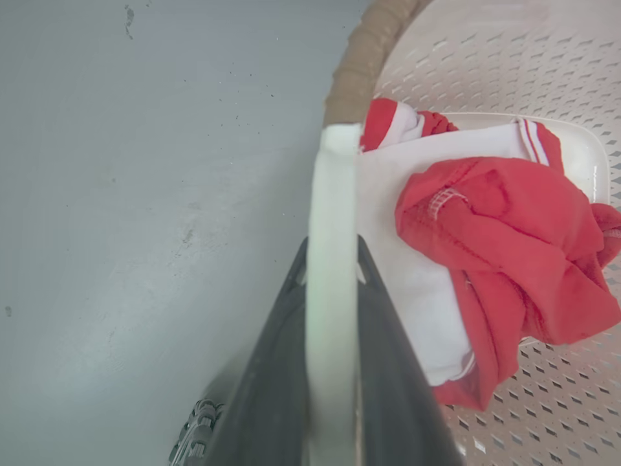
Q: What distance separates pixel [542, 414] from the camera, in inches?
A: Around 7.6 inches.
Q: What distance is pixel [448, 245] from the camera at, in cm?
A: Around 14.5 centimetres.
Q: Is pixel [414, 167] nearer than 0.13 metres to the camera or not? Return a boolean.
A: False
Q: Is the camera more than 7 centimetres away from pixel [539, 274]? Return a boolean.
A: True
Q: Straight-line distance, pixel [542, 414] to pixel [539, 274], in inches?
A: Around 4.8 inches.
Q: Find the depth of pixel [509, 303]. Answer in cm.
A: Around 15.1 centimetres.
